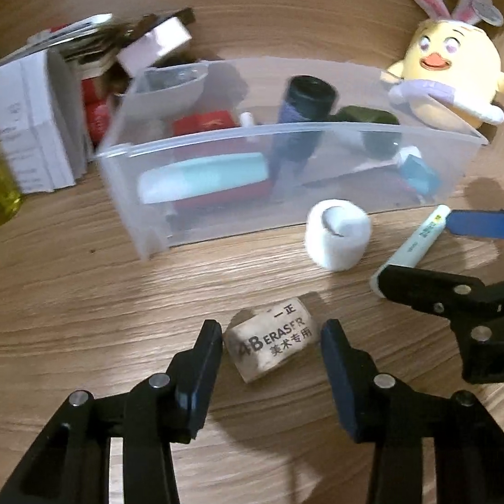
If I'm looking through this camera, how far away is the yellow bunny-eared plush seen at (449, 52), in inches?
9.0
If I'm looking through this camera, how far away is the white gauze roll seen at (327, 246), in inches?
6.0
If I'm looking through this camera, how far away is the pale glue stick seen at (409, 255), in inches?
6.1
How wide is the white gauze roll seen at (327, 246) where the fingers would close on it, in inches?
1.4
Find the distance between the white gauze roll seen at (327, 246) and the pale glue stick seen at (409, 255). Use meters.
0.053
